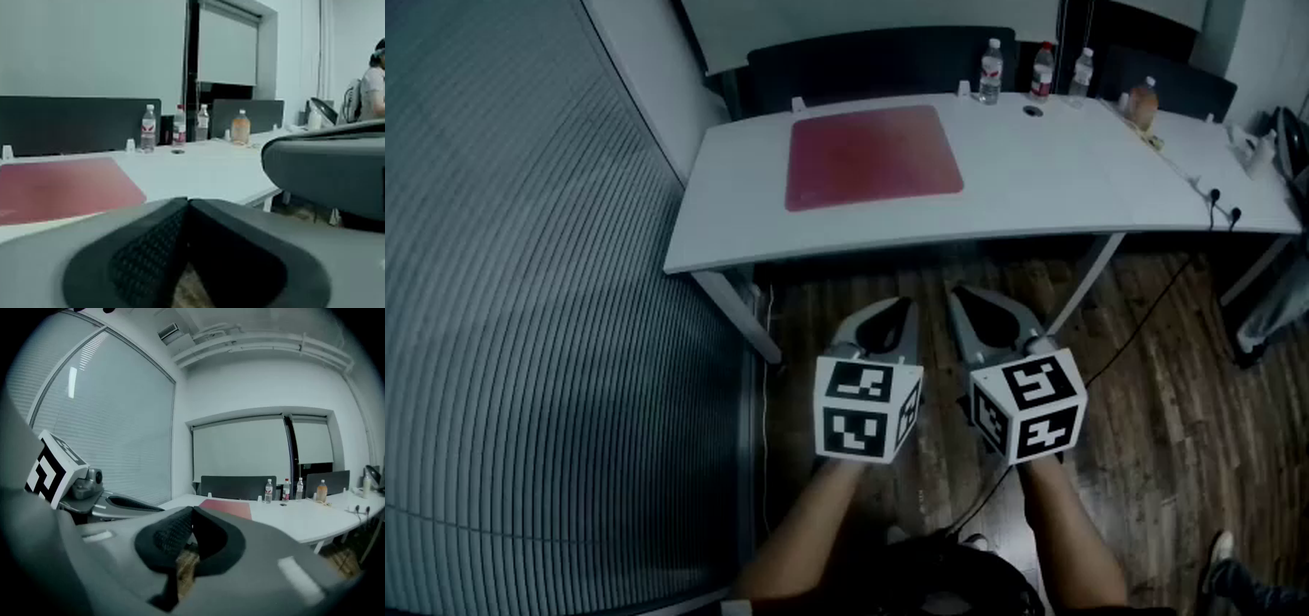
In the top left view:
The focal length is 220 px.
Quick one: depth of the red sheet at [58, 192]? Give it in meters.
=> Approximately 0.616 m.
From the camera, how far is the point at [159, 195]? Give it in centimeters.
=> Approximately 69.3 cm.
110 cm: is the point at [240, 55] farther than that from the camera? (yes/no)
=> Yes.
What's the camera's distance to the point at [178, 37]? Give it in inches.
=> Approximately 49.4 in.
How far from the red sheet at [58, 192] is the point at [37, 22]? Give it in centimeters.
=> Approximately 80.3 cm.
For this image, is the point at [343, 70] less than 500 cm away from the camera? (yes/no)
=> Yes.
